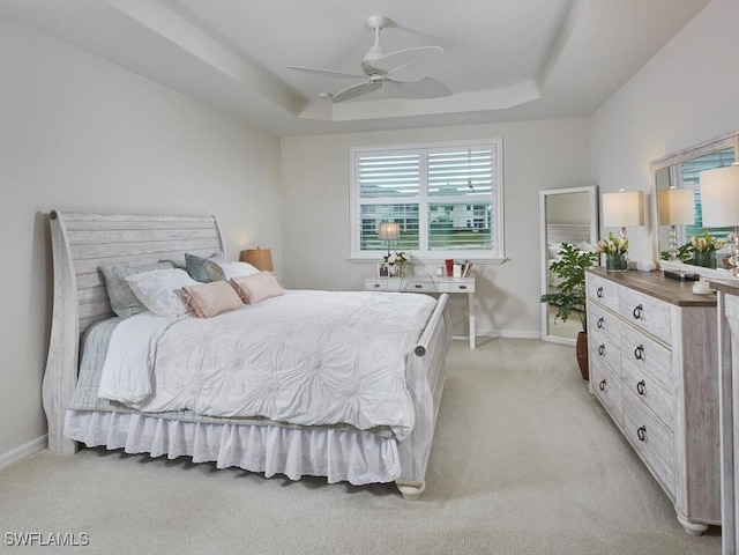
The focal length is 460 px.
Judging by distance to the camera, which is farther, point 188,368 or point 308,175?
point 308,175

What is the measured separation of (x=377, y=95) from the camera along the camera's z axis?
15.5 ft

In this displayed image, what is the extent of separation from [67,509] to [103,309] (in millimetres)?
1237

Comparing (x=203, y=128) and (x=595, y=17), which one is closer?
(x=595, y=17)

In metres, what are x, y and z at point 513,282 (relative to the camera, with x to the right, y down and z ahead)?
(1.72, 0.06, 5.44)

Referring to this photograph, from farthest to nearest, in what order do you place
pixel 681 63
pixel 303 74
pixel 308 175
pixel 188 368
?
1. pixel 308 175
2. pixel 303 74
3. pixel 681 63
4. pixel 188 368

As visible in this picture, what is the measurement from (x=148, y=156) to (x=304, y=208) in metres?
2.51

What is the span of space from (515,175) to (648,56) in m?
2.11

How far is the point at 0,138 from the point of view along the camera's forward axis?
2.54m

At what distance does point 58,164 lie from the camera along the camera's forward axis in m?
2.88

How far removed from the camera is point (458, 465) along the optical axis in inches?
97.6

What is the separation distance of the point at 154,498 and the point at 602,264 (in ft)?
15.0

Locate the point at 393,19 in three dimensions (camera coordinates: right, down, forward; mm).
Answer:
(164, -1786, 3148)

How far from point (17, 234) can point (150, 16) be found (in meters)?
1.52

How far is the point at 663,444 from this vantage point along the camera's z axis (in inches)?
79.9

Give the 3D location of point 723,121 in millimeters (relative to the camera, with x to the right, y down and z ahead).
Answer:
(1940, -851, 2494)

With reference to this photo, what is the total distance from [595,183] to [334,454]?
170 inches

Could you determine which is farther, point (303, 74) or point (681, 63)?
point (303, 74)

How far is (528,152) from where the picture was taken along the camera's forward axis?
5.32 meters

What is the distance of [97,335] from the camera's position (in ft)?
8.80

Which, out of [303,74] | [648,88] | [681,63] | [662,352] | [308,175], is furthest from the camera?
[308,175]

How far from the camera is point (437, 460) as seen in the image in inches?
99.6

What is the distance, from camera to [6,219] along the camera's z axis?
256 cm
